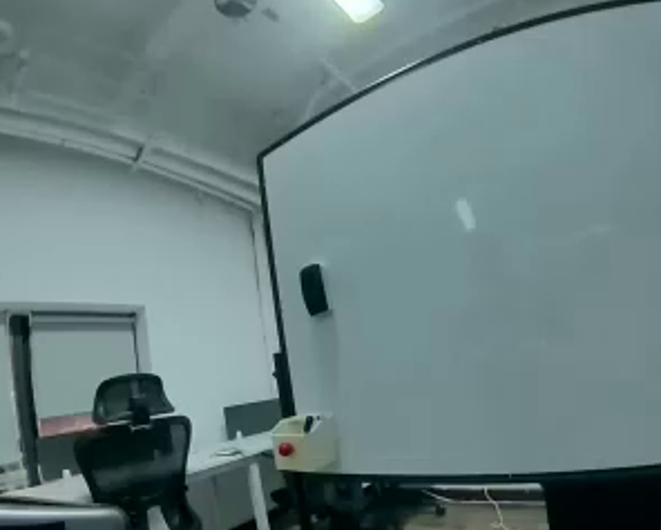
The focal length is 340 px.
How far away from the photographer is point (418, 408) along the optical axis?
0.601 m

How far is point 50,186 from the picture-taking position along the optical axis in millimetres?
1979

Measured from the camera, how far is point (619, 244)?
48.1 centimetres

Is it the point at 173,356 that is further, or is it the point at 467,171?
the point at 173,356

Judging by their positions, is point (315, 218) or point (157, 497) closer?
point (315, 218)

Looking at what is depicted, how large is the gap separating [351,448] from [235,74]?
9.608 feet

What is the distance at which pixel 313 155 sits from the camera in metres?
0.891

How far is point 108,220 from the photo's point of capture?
226.8cm

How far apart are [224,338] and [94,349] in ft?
3.418

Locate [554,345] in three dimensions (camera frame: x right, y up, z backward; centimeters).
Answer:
(38.0, -11.3, -50.0)

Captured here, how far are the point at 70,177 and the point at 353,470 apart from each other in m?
2.612

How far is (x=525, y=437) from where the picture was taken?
482mm

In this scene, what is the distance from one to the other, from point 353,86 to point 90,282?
2494mm

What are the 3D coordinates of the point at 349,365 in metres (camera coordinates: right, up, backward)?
(0.042, -0.215, -0.708)

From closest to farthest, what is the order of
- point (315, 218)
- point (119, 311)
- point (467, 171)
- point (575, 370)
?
point (575, 370) < point (467, 171) < point (315, 218) < point (119, 311)

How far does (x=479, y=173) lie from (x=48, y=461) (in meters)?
2.268

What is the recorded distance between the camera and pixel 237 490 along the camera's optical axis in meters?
2.041

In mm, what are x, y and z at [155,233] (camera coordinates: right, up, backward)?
(-1346, 299, -2544)

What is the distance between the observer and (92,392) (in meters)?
1.878

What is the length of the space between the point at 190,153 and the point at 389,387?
8.359 feet

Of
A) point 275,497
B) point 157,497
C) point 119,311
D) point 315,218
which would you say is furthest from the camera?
point 119,311

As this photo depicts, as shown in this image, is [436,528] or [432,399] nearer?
[432,399]

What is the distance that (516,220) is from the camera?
0.585 m
